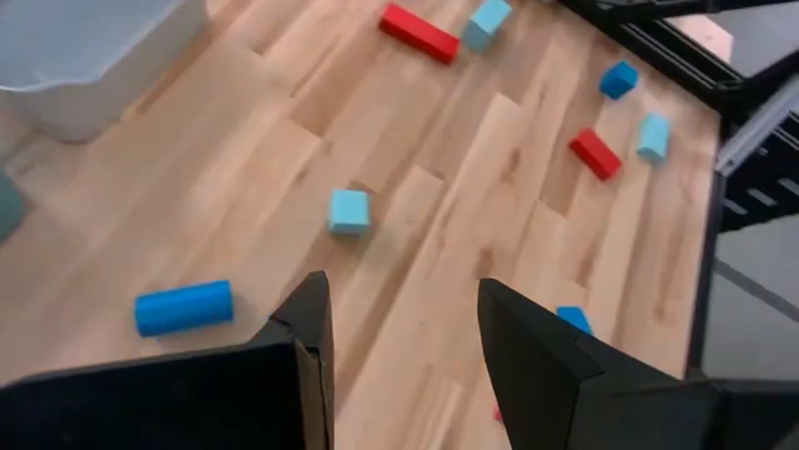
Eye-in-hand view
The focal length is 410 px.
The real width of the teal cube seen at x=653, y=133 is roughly 3.8 cm.
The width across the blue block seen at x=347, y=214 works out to 3.3 cm.
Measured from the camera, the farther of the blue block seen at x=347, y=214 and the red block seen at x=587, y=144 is the red block.
